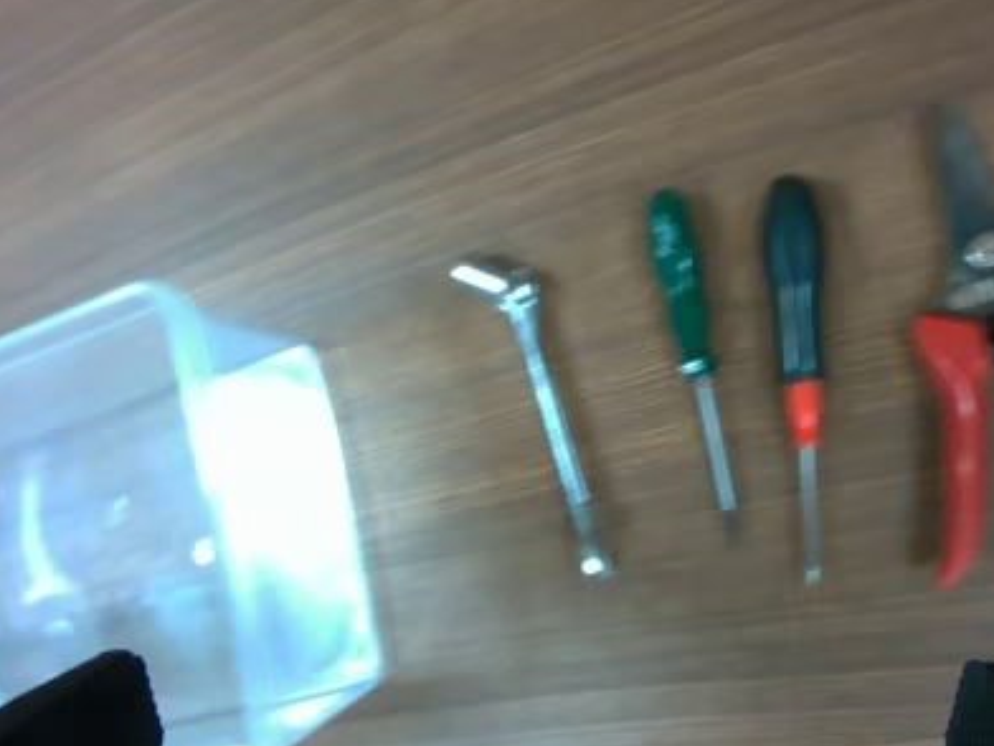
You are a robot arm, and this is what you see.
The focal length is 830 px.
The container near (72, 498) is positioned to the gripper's left.
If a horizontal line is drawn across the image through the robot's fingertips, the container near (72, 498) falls above it.
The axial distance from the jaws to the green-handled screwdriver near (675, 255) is 0.235 m.
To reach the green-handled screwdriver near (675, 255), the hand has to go right.
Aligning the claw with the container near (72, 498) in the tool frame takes 0.254 m to the left and 0.156 m down.
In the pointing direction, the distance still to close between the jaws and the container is 0.294 m.
